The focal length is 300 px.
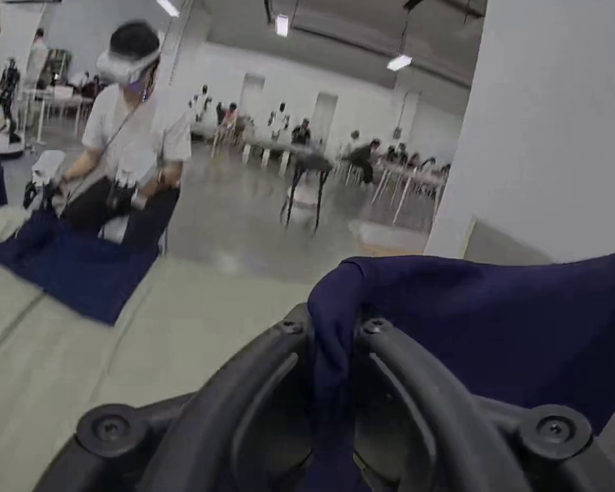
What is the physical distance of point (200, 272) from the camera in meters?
1.013

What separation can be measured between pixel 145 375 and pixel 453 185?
1.547 m

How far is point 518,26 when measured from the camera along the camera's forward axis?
892 mm

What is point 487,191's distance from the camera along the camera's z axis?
1163 millimetres

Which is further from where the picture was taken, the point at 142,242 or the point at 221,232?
the point at 221,232

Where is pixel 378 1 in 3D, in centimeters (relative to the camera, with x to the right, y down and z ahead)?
(194.4, -700.0, 646.4)

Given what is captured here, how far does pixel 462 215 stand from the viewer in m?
1.339

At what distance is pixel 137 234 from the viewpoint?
104.7cm

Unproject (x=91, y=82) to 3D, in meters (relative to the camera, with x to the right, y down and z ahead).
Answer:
(-6.215, -4.091, 6.103)

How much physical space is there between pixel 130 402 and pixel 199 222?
235.3cm

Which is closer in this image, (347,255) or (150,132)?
(150,132)

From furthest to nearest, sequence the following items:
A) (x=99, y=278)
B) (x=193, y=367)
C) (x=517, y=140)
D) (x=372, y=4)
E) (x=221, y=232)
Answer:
(x=372, y=4), (x=221, y=232), (x=517, y=140), (x=99, y=278), (x=193, y=367)

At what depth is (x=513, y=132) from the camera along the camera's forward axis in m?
1.001

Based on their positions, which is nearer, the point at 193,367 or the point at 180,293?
the point at 193,367

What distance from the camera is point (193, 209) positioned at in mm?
2914

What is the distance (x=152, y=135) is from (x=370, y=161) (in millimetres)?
6487

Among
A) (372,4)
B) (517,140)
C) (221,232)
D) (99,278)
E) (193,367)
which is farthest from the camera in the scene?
(372,4)

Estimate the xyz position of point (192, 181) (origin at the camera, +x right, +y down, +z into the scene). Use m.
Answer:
(-1.577, -0.817, 3.856)

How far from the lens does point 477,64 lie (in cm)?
123.7

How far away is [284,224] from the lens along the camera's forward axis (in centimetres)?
323.0

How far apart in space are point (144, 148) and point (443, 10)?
8882mm

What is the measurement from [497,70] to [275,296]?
1.441 m

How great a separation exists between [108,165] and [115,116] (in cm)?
22.7
